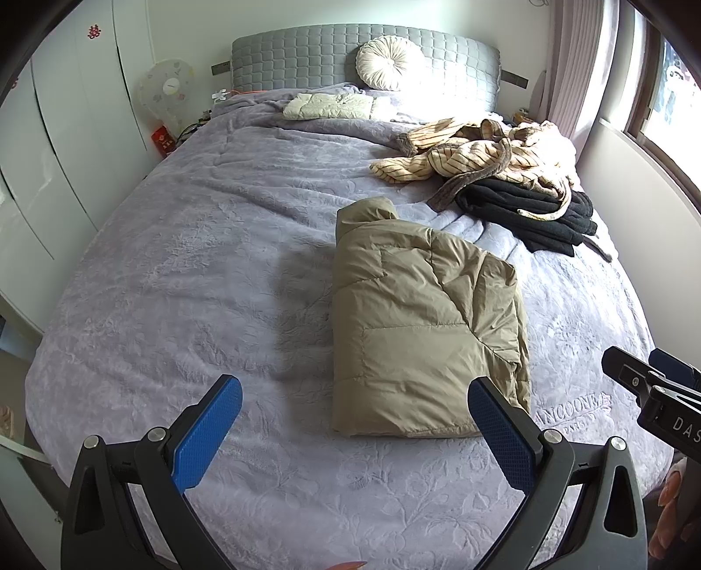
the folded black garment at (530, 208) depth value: 52.0 centimeters
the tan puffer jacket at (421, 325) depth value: 34.7 centimeters
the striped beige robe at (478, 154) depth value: 55.3 centimeters
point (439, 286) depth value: 37.1 centimeters
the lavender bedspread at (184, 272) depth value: 51.8 centimeters
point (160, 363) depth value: 39.2 centimeters
